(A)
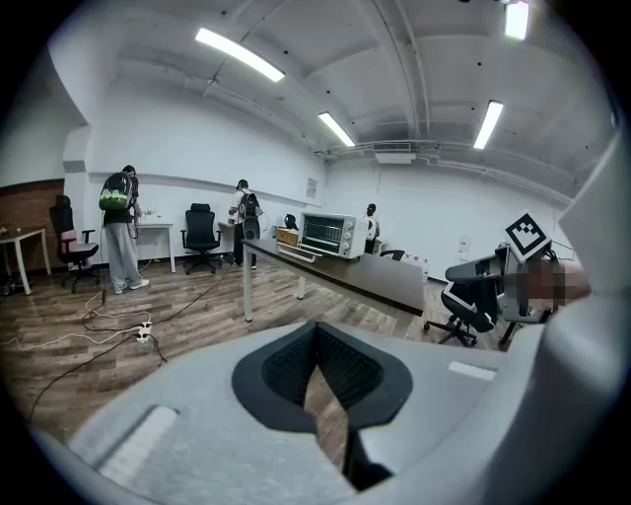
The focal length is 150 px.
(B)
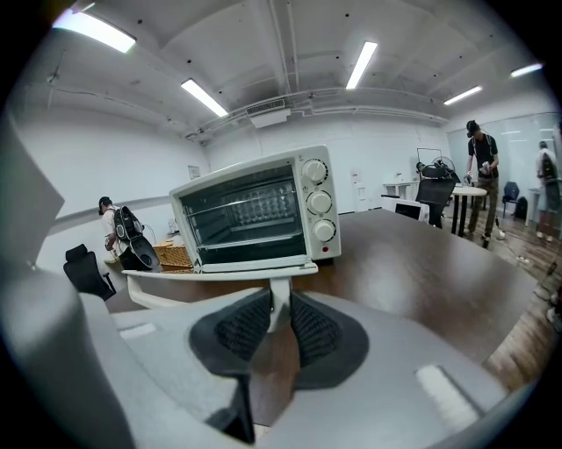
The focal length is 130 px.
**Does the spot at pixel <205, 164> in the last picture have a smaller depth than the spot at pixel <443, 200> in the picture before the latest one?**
No.

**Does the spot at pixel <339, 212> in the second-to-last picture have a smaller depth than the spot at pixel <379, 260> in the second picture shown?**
No.

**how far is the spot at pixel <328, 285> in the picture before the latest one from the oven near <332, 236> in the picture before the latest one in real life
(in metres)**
0.39 meters.

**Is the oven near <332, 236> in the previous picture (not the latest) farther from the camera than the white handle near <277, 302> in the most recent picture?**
Yes.

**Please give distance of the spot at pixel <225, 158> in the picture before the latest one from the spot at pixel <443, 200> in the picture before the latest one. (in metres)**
4.83 meters.

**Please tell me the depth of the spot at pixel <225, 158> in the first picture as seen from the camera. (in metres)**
2.29 meters.

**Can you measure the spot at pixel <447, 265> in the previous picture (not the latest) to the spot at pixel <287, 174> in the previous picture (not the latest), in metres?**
4.56 meters.

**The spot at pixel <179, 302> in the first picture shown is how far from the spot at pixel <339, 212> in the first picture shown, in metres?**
4.44 meters.

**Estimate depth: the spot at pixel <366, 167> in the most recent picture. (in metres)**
3.07 meters.

